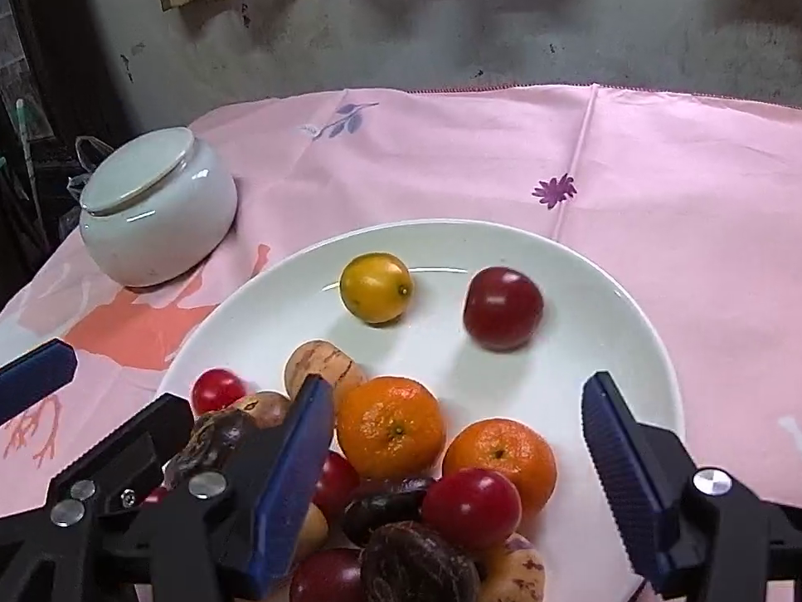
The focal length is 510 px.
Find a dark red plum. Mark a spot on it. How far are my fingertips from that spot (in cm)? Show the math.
Where the fingertips would meet: at (465, 394), depth: about 12.9 cm
Dark red plum: at (503, 308), depth: about 24.0 cm
Forward = object depth - fingertip depth = 24.0 - 12.9 = 11.1 cm
Right of the fingertips: about 1.9 cm
Down from the fingertips: about -1.1 cm
Distance = sqrt(forward^2 + right^2 + down^2) = sqrt(11.1^2 + 1.9^2 + (-1.1)^2) = 11.3 cm
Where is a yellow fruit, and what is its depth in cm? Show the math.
Location: (375, 287)
Edge pixels: (350, 260), (403, 313)
Span in the image = sqrt((403 - 350)^2 + (313 - 260)^2) = 75 px
Actual span: about 4.0 cm
Depth = focal length * actual span / span in the image = 510 * 4.0 / 75 = 27.2 cm
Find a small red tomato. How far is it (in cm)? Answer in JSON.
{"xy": [217, 391], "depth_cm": 22.9}
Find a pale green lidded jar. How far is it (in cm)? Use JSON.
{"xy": [157, 211], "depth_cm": 31.5}
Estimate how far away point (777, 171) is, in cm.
31.7
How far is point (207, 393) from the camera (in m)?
0.228
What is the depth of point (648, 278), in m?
0.276
